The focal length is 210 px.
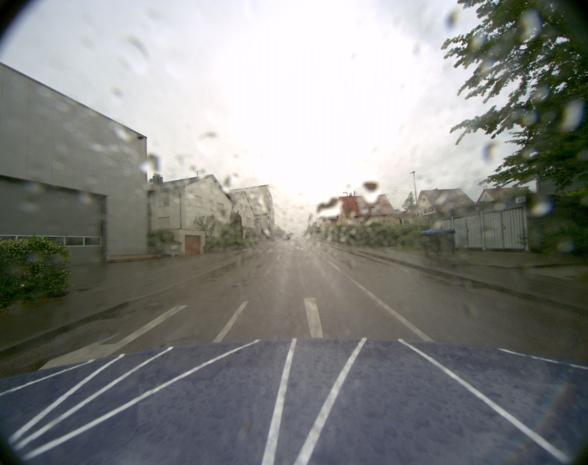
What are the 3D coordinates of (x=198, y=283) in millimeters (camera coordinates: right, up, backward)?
(-3755, -1883, -7990)

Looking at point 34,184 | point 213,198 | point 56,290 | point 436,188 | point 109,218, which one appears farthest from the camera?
point 436,188

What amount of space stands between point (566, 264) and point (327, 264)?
832 centimetres

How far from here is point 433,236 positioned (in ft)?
32.5

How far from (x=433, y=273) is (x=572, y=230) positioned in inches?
182

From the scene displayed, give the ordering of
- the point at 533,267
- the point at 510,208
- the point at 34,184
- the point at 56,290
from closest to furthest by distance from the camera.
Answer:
the point at 56,290 → the point at 533,267 → the point at 510,208 → the point at 34,184

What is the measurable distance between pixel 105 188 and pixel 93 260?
5.23 m

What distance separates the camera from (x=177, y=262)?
1397 centimetres

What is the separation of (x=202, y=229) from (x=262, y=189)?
37124 millimetres

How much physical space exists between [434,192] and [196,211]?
49.6m

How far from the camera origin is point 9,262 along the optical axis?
4748 millimetres

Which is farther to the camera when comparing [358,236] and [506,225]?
[358,236]

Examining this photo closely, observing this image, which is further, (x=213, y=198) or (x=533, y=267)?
(x=213, y=198)

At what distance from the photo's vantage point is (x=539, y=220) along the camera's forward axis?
7.96 metres

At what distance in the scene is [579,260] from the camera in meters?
6.80

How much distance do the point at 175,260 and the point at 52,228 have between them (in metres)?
6.96

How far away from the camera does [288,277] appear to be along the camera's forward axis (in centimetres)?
801

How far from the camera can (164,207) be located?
25.5 m

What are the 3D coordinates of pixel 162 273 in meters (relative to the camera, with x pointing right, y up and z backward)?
(-6.22, -1.82, -9.70)

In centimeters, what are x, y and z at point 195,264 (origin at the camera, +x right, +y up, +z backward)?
(-603, -183, -1254)

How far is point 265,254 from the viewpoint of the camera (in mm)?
18049

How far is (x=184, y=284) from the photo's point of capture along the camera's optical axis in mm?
7740

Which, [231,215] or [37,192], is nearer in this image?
[37,192]
